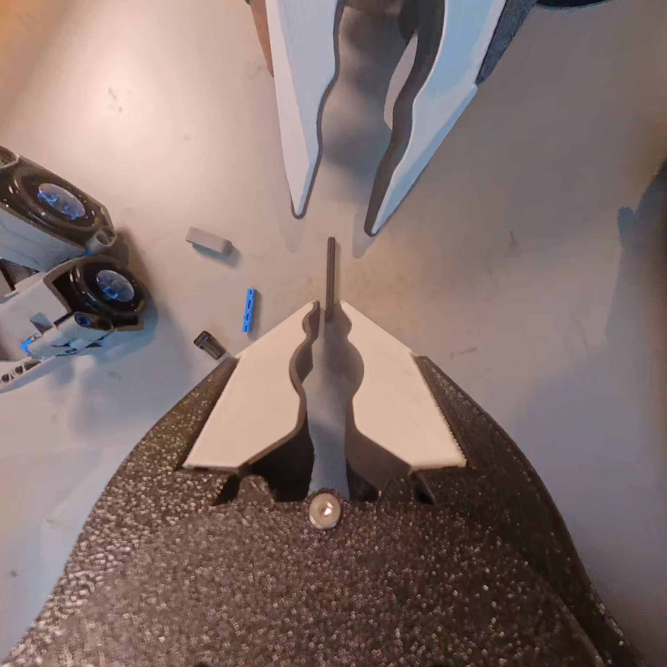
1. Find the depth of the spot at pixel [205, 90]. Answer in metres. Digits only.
0.157
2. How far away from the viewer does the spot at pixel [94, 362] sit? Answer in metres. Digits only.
0.151
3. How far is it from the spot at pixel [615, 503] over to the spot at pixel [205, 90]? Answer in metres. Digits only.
0.328
